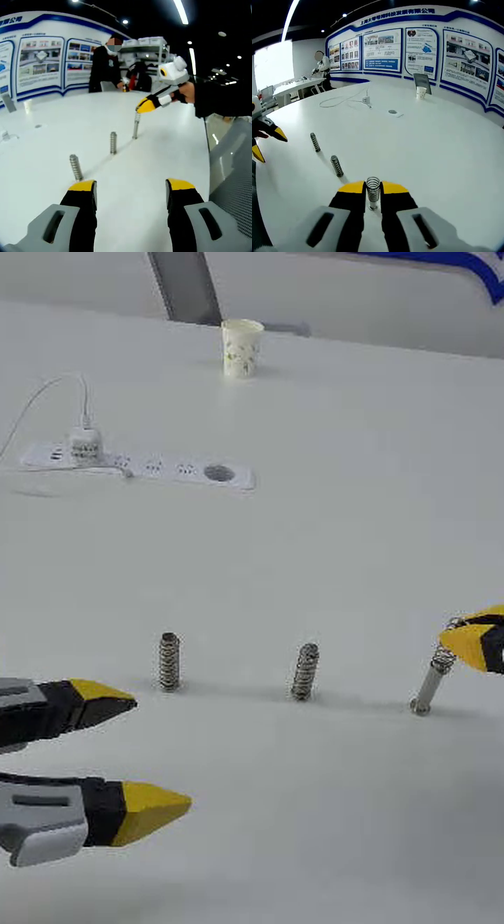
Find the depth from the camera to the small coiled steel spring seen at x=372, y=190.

approximately 11.0 centimetres

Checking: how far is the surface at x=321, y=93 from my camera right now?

approximately 81.5 centimetres

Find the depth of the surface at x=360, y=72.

approximately 285.0 centimetres

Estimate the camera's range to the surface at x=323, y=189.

approximately 18.0 centimetres

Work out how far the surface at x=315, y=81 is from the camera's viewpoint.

approximately 184.1 centimetres

